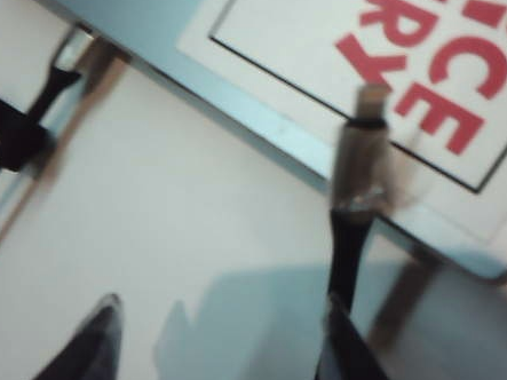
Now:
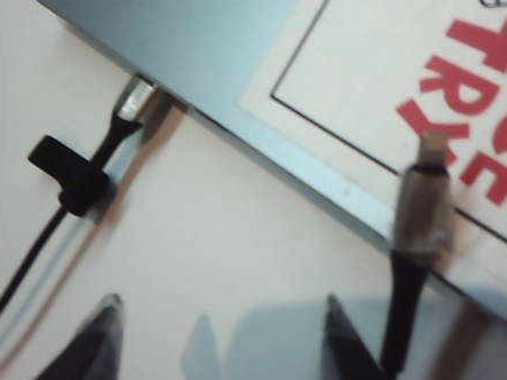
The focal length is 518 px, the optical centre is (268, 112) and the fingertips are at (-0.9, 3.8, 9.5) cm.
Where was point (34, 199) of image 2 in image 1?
out of view
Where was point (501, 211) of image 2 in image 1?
[434, 140]
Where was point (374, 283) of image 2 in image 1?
[319, 237]
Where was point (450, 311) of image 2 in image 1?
[394, 255]
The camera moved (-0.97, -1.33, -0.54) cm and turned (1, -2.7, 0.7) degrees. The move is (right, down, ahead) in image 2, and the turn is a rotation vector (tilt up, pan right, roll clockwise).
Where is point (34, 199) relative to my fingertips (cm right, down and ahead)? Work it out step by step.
Match in image 1: out of view, so can't triangulate
Depth: about 21.1 cm
Right of the camera = (x - centre x) * depth / focal length = (34 - 268) * 21.1 / 518 = -9.5 cm
Down from the camera = (y - centre y) * depth / focal length = (199 - 112) * 21.1 / 518 = 3.5 cm
Offset = (right, down, depth) - fingertips = (-9.5, 3.5, 21.1) - (-0.9, 3.8, 9.5) = (-8.6, -0.3, 11.6) cm
Would the fingertips close on that exact spot? no
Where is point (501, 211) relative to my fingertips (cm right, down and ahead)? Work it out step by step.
Match in image 1: (434, 140)
Lens distortion: small
Without the rotation = (434, 140) rotated by (-1, 2.7, -0.7) degrees = (462, 147)
Shift in y = 147 - 211 = -64 px
Pixels from centre = 147 - 112 = 35 px
Depth = (focal length * move down - pixels from centre * move ahead) / shift = (518 * (-1.33) - 35 * (-0.54)) / (-64) = (-688.94 - (-18.9)) / (-64) = -670.04 / (-64) = 10.5 cm
Right of the camera = (x - centre x) * depth / focal length = (501 - 268) * 10.5 / 518 = 4.7 cm
Down from the camera = (y - centre y) * depth / focal length = (211 - 112) * 10.5 / 518 = 2.0 cm
Offset = (right, down, depth) - fingertips = (4.7, 2.0, 10.5) - (-0.9, 3.8, 9.5) = (5.6, -1.8, 1.0) cm
Would the fingertips close on that exact spot? no
